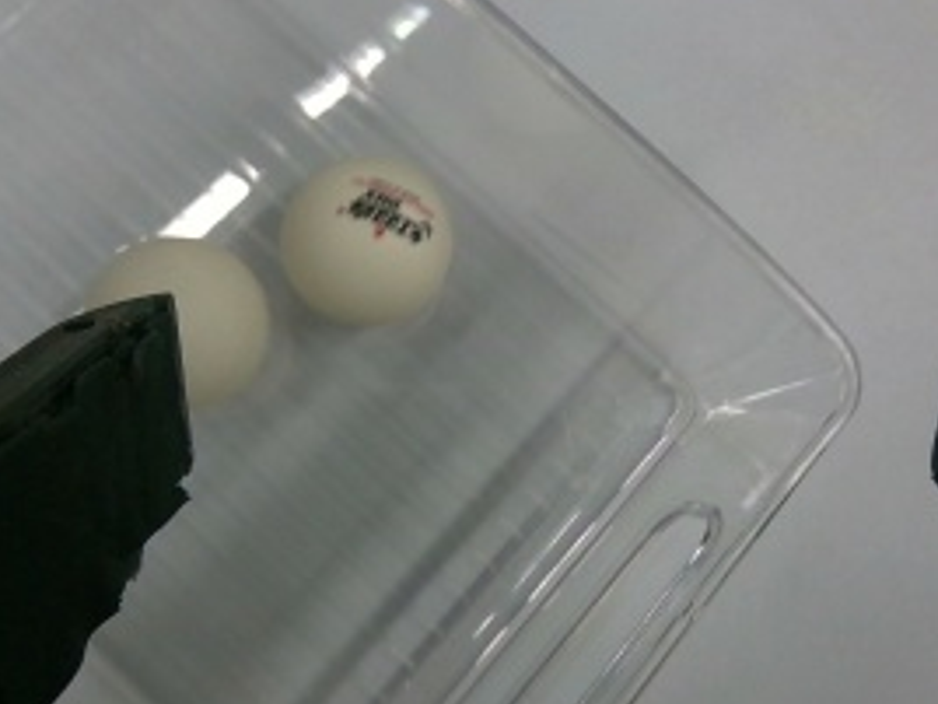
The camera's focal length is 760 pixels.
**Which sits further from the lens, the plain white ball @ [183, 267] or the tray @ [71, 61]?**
tray

